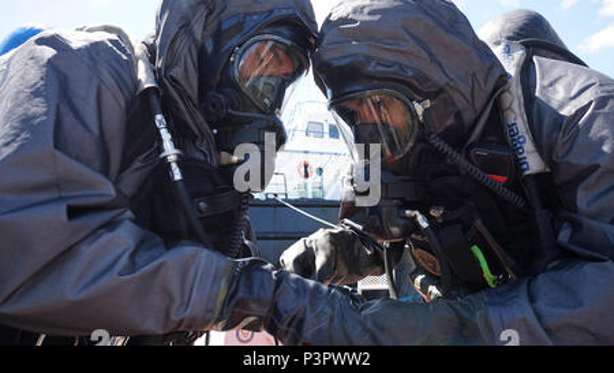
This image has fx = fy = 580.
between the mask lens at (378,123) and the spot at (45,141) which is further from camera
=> The mask lens at (378,123)
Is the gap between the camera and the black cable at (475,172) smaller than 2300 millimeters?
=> Yep
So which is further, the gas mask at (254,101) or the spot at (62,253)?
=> The gas mask at (254,101)
